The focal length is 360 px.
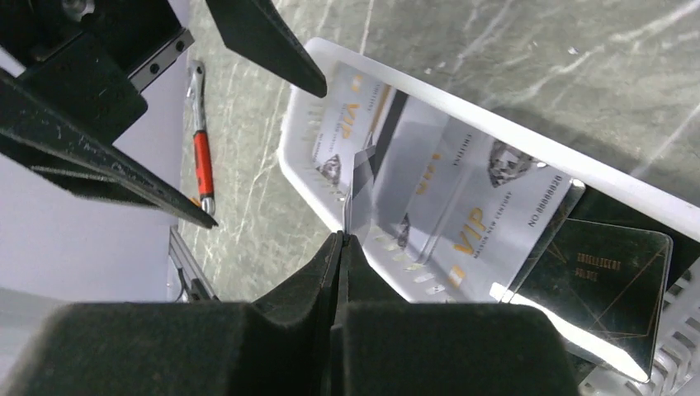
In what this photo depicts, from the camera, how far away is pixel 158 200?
0.148 meters

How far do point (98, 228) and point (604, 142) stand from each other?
810mm

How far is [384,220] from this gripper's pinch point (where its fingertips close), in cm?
8.6

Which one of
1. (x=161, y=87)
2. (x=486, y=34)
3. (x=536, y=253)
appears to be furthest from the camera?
(x=161, y=87)

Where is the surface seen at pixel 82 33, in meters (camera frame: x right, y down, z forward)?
(-0.119, -0.071, 0.154)

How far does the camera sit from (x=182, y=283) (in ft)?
2.041

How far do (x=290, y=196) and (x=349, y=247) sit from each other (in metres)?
0.249

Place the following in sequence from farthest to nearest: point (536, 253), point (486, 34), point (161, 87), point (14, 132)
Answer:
point (161, 87)
point (486, 34)
point (536, 253)
point (14, 132)

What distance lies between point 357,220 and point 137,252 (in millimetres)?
752

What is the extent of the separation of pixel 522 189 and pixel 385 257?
82 millimetres

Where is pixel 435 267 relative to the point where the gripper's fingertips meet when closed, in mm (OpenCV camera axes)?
(50, 21, 52)

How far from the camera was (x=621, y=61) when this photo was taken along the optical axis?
5.79 inches

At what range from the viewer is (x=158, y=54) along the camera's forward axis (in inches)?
7.66

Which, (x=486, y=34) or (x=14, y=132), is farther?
(x=486, y=34)

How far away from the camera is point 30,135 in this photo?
0.125 m

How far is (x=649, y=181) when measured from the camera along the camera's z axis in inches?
5.56

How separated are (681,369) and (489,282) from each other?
0.075 m

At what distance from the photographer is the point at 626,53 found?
146mm

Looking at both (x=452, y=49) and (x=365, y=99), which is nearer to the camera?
(x=452, y=49)

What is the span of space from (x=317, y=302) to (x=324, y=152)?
0.211 metres

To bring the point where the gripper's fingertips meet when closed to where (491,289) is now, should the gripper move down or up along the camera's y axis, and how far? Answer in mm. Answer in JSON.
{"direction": "down", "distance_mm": 27}

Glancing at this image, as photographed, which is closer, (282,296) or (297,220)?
(282,296)

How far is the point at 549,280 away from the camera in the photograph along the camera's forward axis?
0.497 feet

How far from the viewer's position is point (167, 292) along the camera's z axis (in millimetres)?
818

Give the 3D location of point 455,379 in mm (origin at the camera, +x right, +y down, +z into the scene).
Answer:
(8, 15, 29)

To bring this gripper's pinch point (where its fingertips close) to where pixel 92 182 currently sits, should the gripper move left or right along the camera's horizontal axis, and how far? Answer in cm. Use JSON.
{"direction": "left", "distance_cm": 12.2}

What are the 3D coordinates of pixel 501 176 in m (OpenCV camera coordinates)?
(0.069, -0.010, 0.170)
